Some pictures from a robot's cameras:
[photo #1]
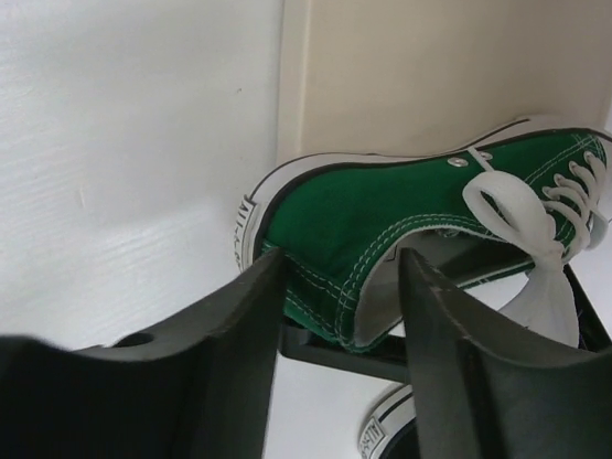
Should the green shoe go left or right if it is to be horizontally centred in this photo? left
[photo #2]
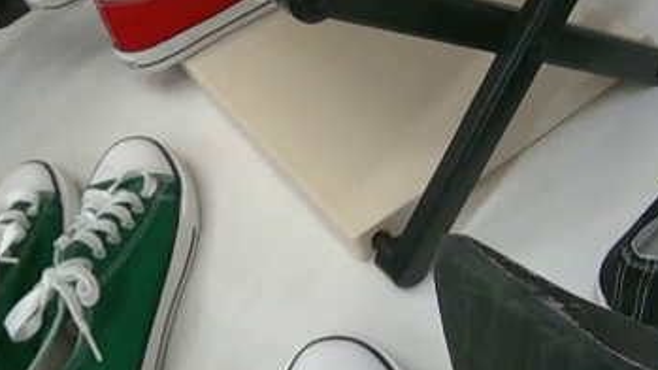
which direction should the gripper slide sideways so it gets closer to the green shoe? left
